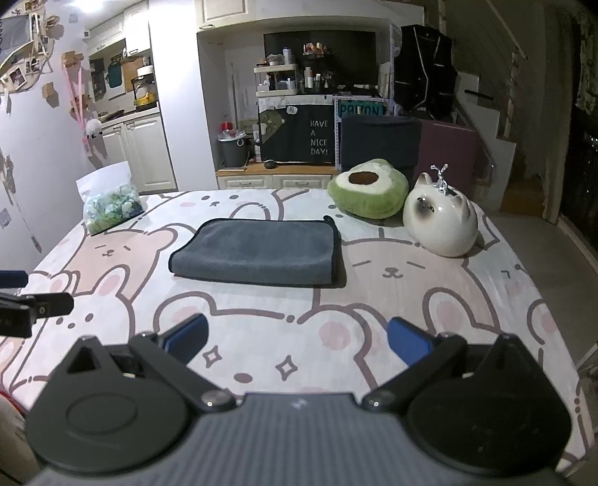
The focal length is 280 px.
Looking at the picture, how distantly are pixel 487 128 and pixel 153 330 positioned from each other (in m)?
2.42

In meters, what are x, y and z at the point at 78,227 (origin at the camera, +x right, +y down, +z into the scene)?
(-0.680, -0.084, 0.657)

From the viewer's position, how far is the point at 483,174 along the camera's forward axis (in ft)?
6.30

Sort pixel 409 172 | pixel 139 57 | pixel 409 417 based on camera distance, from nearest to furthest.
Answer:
pixel 409 417 → pixel 409 172 → pixel 139 57

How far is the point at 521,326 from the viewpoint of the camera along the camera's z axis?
1.082 feet

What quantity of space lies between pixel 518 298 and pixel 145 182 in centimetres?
289.8

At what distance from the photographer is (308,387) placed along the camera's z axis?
0.999 feet

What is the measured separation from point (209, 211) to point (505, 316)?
0.67m

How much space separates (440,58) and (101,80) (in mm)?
3380

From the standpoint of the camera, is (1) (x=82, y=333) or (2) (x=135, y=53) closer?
(1) (x=82, y=333)

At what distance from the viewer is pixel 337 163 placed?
6.925 feet

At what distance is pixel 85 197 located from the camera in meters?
0.58

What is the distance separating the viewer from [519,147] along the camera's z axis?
6.415 ft

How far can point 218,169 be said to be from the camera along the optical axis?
228.1 cm

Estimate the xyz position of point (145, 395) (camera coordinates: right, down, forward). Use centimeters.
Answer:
(-3.6, 3.3, 5.2)

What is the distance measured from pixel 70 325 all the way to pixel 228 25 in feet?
6.94

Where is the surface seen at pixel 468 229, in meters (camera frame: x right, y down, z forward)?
(0.309, -0.045, 0.439)

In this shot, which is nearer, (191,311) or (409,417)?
(409,417)

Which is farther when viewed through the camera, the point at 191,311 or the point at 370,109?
the point at 370,109

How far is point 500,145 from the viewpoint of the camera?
5.652 ft

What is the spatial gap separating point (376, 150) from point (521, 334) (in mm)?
1063

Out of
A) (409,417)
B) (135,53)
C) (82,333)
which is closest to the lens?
(409,417)

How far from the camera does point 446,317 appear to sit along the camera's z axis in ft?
1.21
